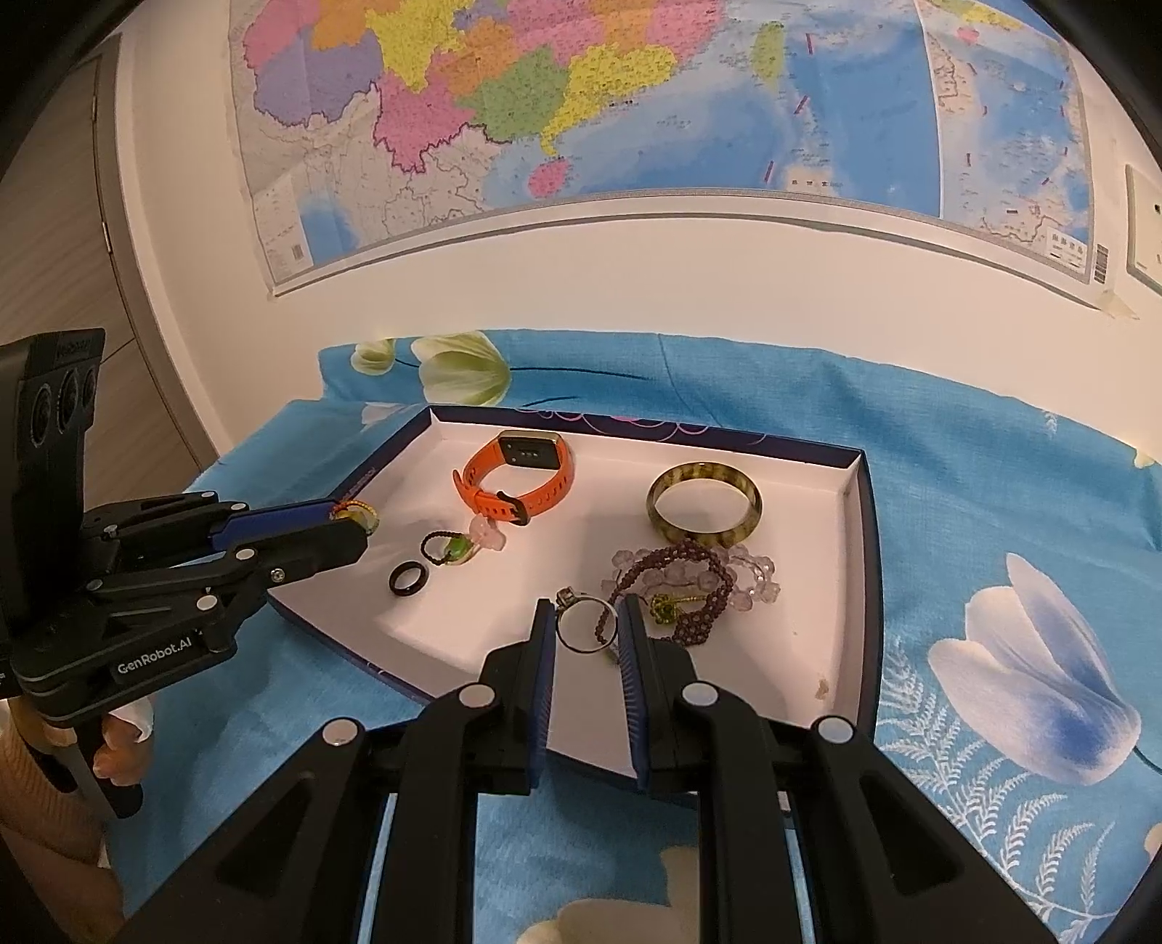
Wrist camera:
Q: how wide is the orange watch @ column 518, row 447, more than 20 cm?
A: no
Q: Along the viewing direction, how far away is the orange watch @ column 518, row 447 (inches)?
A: 10.9 in
